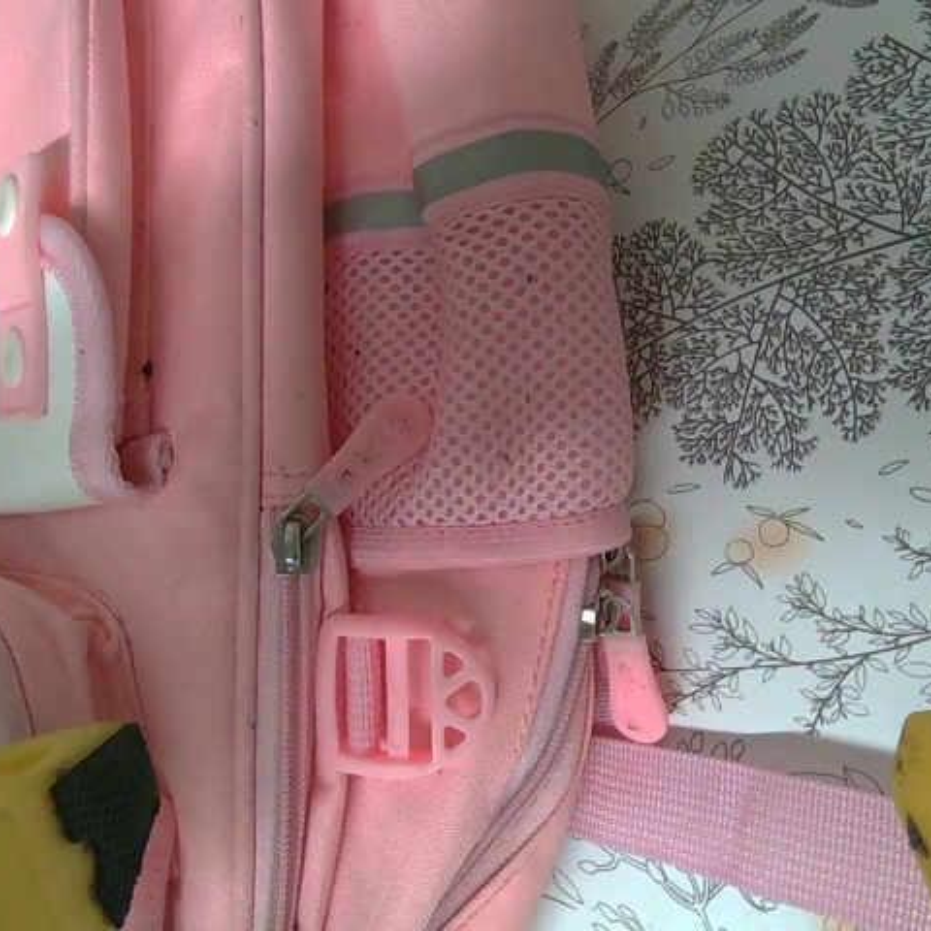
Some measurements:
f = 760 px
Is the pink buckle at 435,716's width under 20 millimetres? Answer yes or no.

No

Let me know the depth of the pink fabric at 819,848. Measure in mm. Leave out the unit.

165

